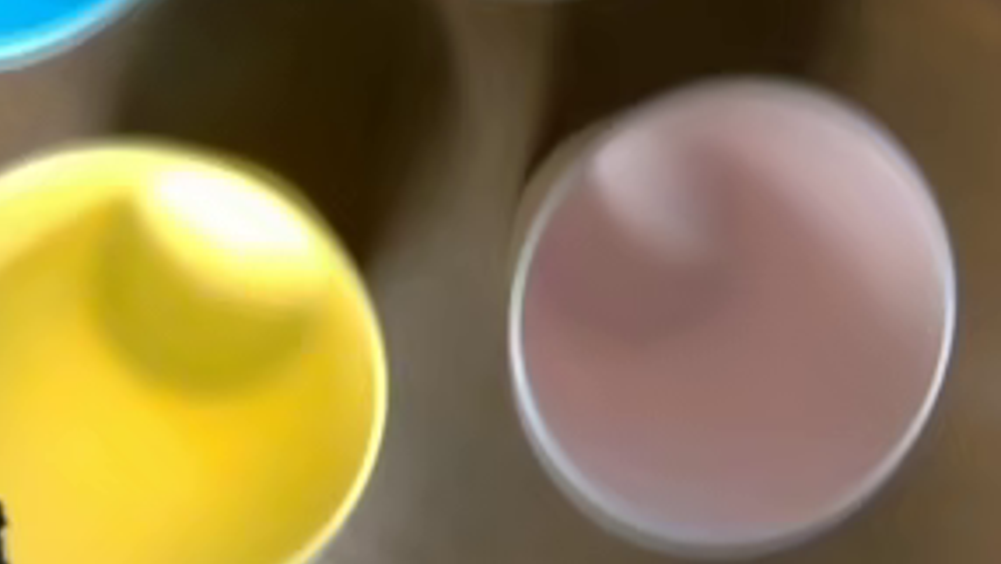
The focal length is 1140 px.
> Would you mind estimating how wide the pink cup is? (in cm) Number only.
7.5
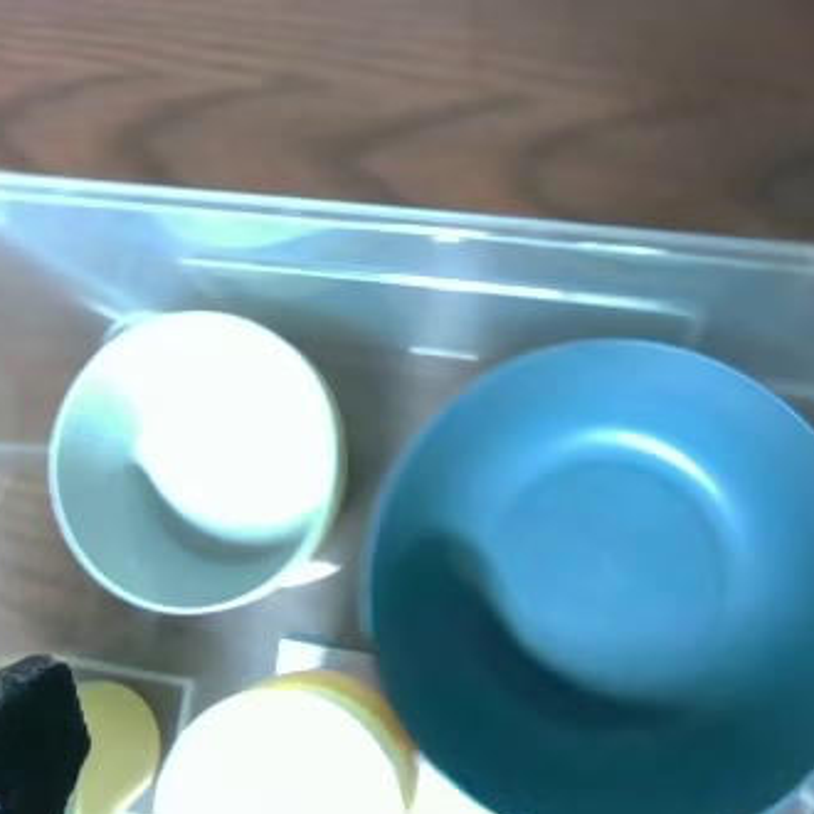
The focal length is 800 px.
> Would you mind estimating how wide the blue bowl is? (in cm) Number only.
16.8
